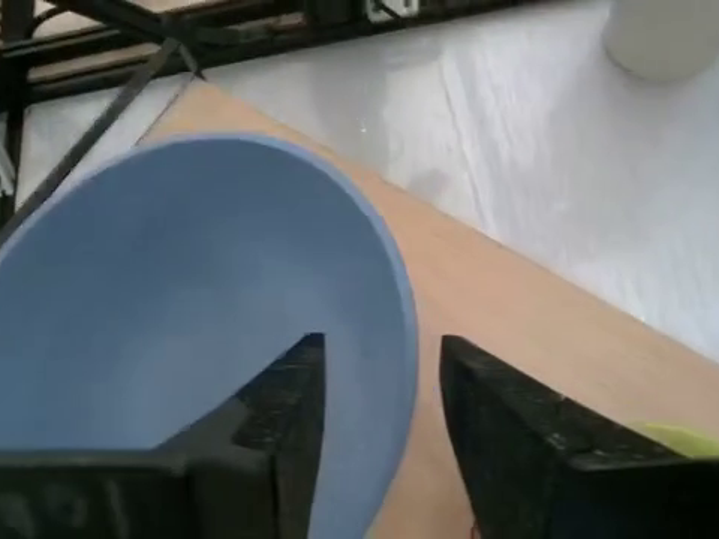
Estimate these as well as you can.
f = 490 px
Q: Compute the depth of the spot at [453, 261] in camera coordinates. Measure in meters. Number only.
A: 0.272
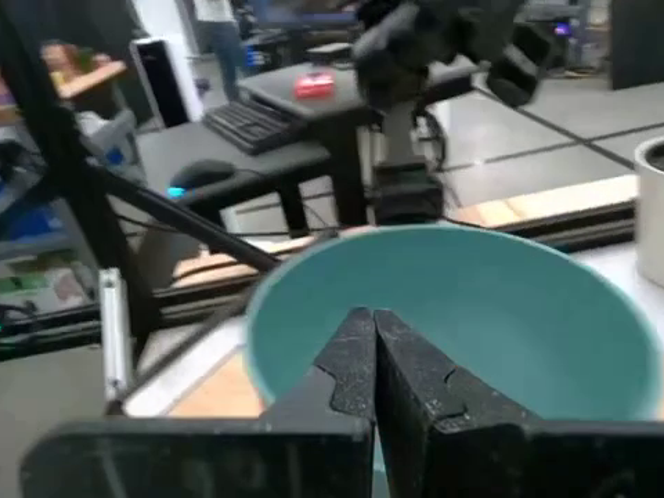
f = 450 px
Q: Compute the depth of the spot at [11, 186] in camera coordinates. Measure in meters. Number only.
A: 0.562
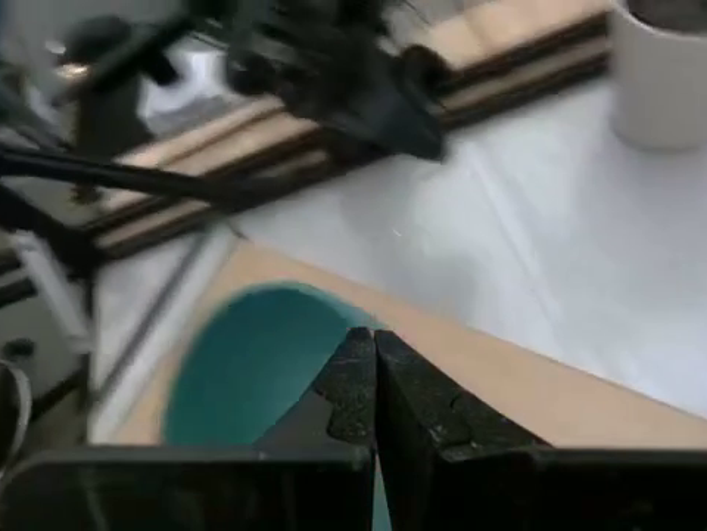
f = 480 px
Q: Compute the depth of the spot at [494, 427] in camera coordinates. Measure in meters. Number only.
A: 0.064
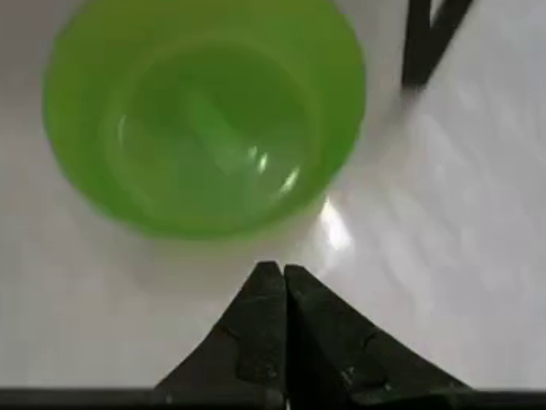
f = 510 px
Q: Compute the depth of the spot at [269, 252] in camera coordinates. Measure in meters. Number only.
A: 0.222
